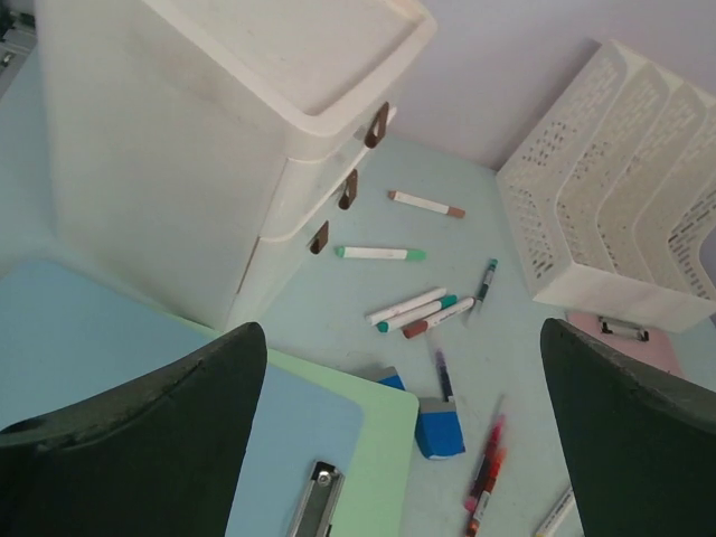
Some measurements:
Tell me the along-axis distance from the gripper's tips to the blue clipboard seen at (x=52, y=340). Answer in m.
about 0.108 m
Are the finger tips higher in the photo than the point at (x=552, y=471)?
yes
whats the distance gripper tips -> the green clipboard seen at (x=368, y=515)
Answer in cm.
about 31.4 cm
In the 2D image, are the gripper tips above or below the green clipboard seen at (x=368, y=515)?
above
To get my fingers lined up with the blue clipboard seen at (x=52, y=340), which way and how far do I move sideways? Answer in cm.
left 26.6 cm
